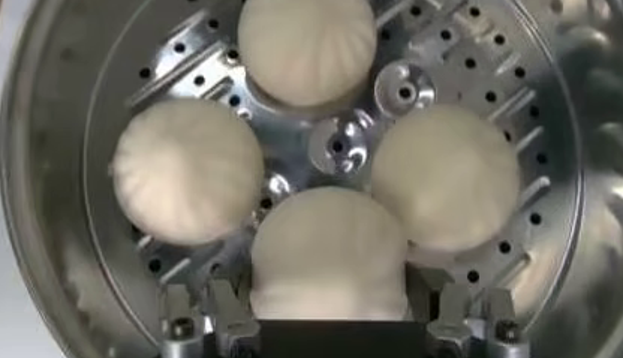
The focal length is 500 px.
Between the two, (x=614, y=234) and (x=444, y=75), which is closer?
(x=614, y=234)

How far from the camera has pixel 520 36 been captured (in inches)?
11.26

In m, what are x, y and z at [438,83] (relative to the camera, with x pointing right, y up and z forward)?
(0.073, 0.056, 0.286)

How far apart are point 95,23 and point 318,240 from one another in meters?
0.157

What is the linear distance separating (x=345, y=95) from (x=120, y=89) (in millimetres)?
125

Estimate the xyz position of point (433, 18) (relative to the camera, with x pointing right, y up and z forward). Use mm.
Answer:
(72, 95, 290)

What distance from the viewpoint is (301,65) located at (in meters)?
0.249

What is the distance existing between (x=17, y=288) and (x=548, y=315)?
38.2 centimetres

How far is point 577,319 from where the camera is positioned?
0.731 ft

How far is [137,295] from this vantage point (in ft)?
0.832

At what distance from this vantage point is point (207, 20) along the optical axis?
285mm

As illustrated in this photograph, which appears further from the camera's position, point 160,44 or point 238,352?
point 160,44

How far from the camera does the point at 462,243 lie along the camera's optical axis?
0.831ft

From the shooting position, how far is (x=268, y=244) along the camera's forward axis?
239mm

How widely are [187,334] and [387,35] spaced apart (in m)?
0.208

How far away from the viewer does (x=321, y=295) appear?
231 millimetres

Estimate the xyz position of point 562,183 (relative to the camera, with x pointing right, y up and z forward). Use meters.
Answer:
(0.138, -0.002, 0.274)

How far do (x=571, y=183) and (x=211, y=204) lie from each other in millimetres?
193

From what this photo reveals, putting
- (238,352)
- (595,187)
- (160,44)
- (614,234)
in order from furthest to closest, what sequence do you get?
(160,44) > (595,187) > (614,234) > (238,352)

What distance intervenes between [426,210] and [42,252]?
17.4cm

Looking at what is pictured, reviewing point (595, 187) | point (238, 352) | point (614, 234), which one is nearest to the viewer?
point (238, 352)

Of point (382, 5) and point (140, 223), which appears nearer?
point (140, 223)

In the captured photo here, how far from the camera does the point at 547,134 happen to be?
278 mm
